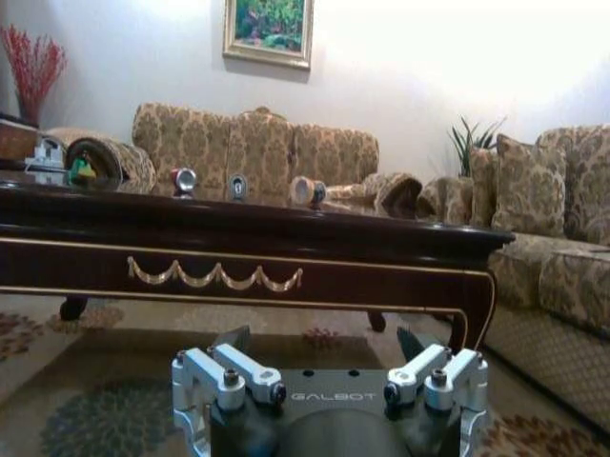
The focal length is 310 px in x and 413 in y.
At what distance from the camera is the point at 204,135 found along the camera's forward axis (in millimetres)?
2545

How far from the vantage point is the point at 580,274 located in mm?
1065

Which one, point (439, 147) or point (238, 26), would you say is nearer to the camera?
point (238, 26)

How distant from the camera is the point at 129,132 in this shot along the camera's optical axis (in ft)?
8.926

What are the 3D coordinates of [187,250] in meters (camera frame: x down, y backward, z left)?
(0.037, -0.834, 0.326)

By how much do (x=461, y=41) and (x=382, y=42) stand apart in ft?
2.751

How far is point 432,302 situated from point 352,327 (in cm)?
82.5

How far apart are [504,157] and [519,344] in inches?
31.15

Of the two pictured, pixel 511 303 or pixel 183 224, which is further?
pixel 511 303

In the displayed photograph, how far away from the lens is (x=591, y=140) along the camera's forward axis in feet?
5.634

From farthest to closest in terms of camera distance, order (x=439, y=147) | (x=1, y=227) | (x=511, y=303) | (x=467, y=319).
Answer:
(x=439, y=147) → (x=511, y=303) → (x=467, y=319) → (x=1, y=227)

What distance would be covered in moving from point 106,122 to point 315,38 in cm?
195.9

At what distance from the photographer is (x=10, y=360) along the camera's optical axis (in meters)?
1.131

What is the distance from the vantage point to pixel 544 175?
166.3 centimetres

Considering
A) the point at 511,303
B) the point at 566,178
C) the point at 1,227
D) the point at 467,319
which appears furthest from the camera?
the point at 566,178

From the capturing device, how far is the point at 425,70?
3.080 metres

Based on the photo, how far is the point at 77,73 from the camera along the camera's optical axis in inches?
103.07

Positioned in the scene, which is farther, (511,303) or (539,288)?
(511,303)

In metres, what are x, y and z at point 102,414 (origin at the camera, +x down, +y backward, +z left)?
(0.421, -0.943, 0.633)

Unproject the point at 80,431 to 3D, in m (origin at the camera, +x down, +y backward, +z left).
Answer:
(0.428, -0.876, 0.650)

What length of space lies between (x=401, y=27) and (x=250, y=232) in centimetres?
284.3

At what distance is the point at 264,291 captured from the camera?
87.7 cm

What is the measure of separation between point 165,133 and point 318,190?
1920 millimetres
